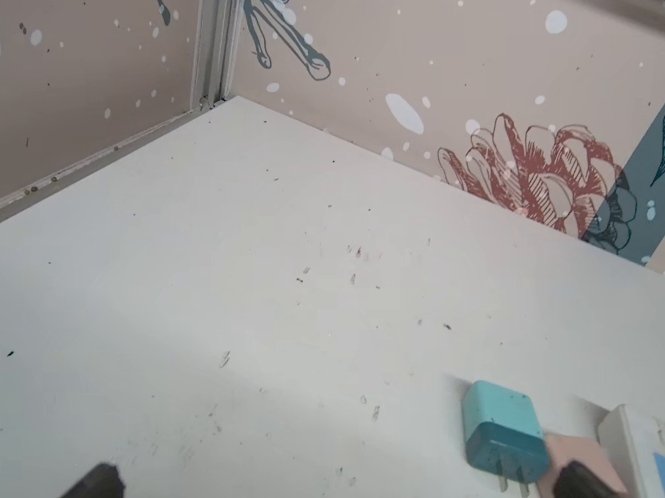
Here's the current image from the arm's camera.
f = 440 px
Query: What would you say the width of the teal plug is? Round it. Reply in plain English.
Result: The estimated width of the teal plug is 5 cm.
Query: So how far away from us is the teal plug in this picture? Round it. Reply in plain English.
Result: Measured from the camera, the teal plug is 25 cm away.
